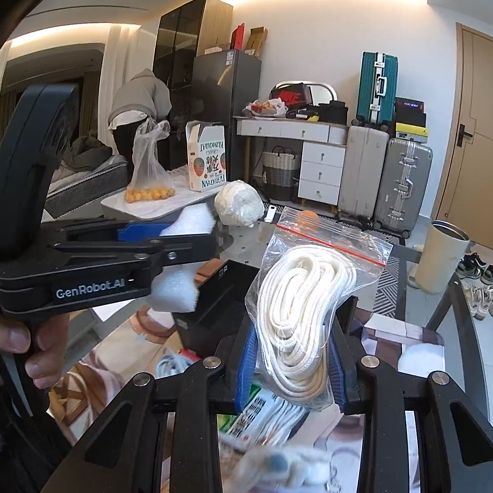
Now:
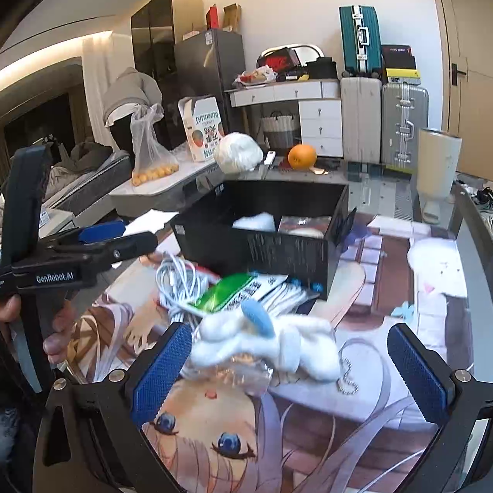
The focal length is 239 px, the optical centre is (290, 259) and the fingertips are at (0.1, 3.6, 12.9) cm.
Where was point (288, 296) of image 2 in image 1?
[290, 415]
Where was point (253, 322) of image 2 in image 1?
[272, 464]
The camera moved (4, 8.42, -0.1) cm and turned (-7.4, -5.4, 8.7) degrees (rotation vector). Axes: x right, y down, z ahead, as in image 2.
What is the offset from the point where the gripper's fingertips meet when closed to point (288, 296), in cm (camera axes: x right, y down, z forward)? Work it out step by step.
Match in image 1: (290, 415)
Lens distortion: too large to triangulate
Depth by eye ≈ 20.2 cm
Right of the camera = (x - centre x) × depth / focal length = (288 - 290) × 20.2 / 239 = -0.2 cm
Down from the camera = (y - centre y) × depth / focal length = (296 - 259) × 20.2 / 239 = 3.1 cm
Offset = (right, down, depth) - fingertips = (-0.2, 3.1, 20.2) - (0.1, 3.6, 12.9) = (-0.3, -0.5, 7.3) cm
Would the fingertips close on that exact spot? no
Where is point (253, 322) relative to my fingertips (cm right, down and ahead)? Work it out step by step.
Match in image 1: (272, 464)
Lens distortion: too large to triangulate
Depth by eye ≈ 13.4 cm
Right of the camera ≈ -2.1 cm
Down from the camera ≈ 3.7 cm
Offset = (right, down, depth) - fingertips = (-2.1, 3.7, 13.4) - (0.1, 3.6, 12.9) = (-2.2, 0.1, 0.5) cm
Would the fingertips close on that exact spot? maybe
